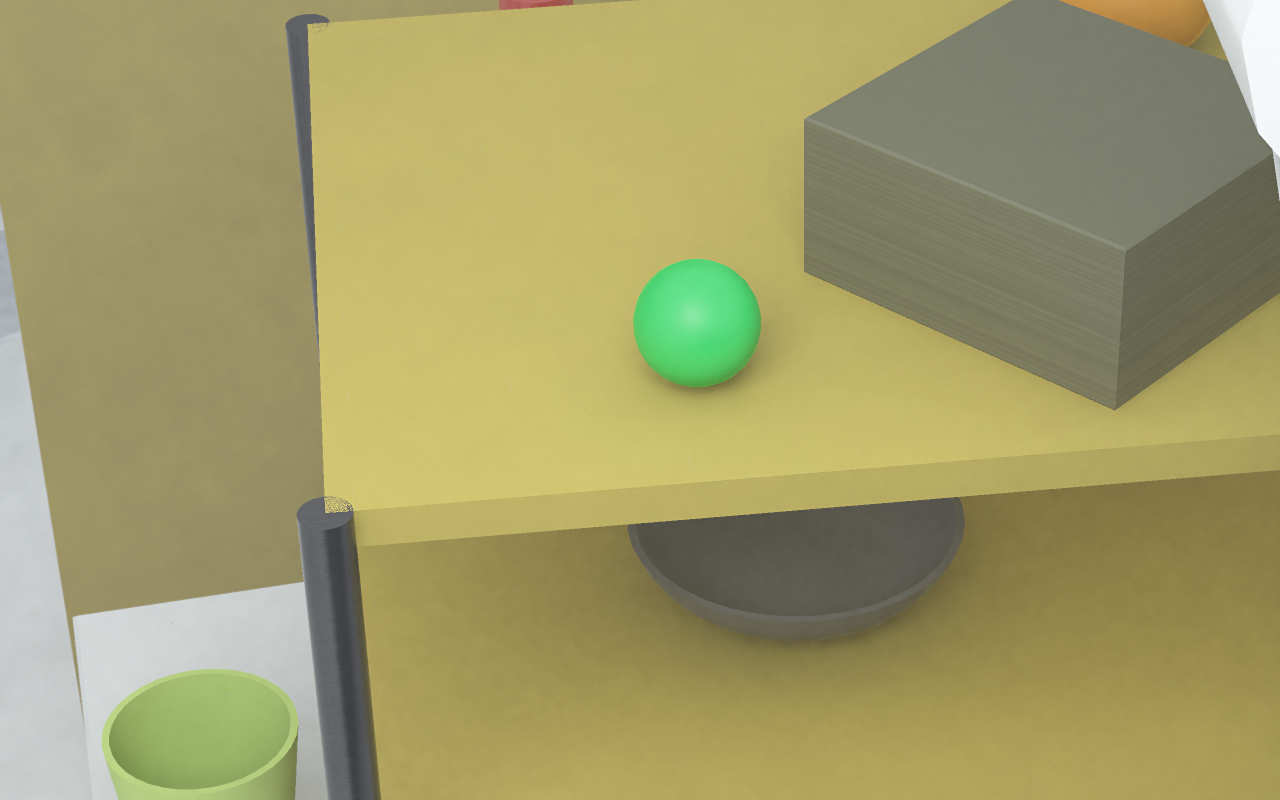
Operator: depth check: pixel column 131, row 787 beyond the ball at pixel column 697, row 323? Return a boolean.
Robot: True
Operator: Is the gap between the camera and pixel column 980, row 718 smaller than 0.48 m? Return a boolean.
Robot: False
Operator: How far from the camera would you say pixel column 177, row 737 is? In metres, please.
Robot: 1.290 m.
